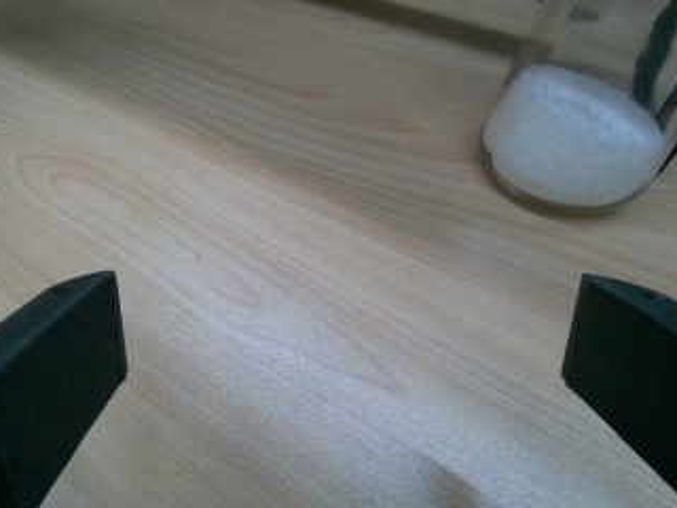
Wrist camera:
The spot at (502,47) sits 209 mm from the camera.
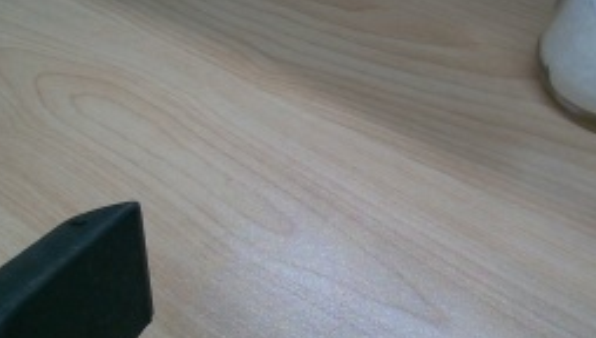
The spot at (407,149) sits 119 mm from the camera.
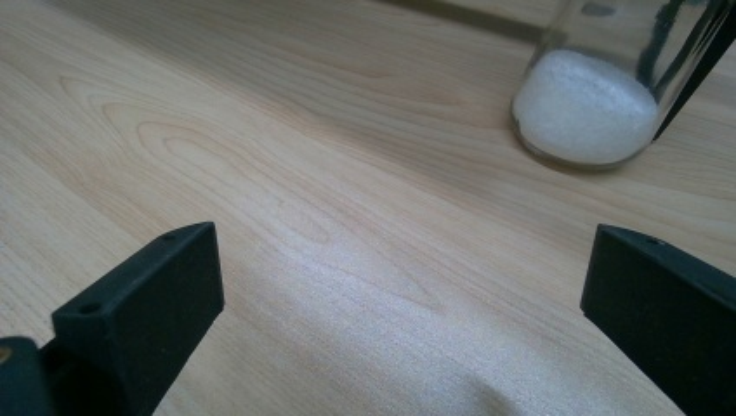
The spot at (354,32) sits 200 mm from the camera.
